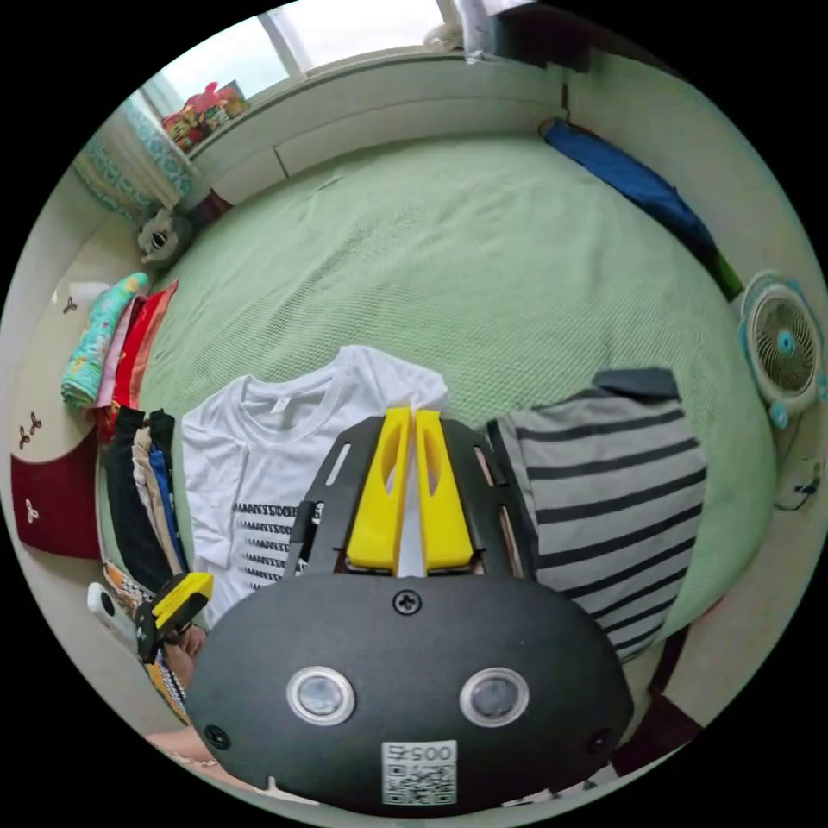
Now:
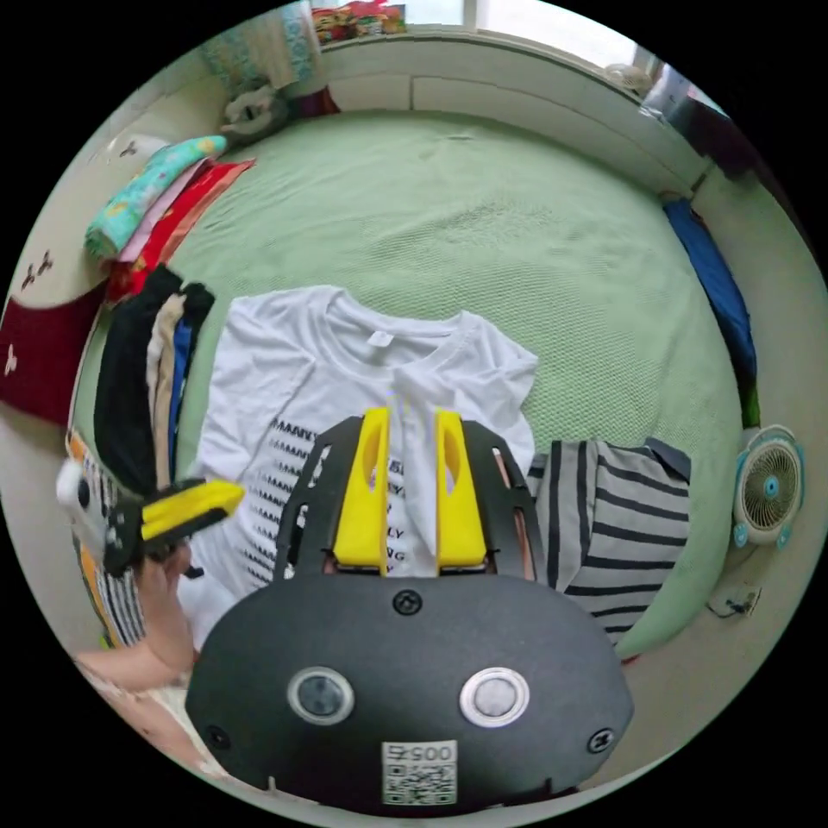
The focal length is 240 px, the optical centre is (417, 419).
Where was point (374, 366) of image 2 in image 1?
[287, 430]
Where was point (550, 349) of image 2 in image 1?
[438, 339]
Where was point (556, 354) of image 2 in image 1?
[447, 340]
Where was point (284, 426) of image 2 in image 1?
[241, 507]
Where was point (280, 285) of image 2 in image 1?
[212, 391]
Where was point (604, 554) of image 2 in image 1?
[566, 545]
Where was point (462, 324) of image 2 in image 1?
[342, 360]
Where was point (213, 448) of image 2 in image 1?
[204, 543]
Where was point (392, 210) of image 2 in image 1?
[276, 286]
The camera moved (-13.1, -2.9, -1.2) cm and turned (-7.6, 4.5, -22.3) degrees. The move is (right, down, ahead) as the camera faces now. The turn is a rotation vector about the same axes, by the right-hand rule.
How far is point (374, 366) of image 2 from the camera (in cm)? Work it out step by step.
In image 1: (287, 430)
Lens distortion: too large to triangulate
Estimated depth ≈ 28.9 cm
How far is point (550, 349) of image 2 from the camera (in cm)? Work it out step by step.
In image 1: (438, 339)
Lens distortion: too large to triangulate
Estimated depth ≈ 28.7 cm
